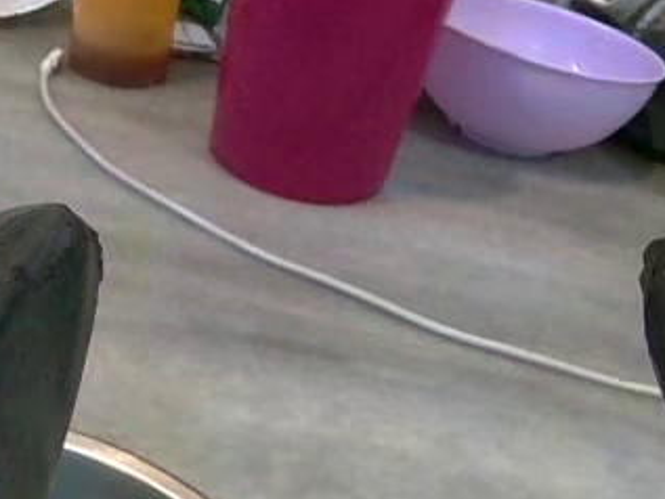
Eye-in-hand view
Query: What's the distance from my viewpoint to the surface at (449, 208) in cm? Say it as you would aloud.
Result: thirty-nine centimetres
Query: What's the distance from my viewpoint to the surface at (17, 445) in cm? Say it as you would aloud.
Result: seven centimetres
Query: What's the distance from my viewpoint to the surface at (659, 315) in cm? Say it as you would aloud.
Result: ten centimetres
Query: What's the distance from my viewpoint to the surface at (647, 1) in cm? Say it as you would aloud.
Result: fifty-four centimetres
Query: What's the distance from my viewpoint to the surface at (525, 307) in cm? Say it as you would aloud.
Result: thirty-four centimetres
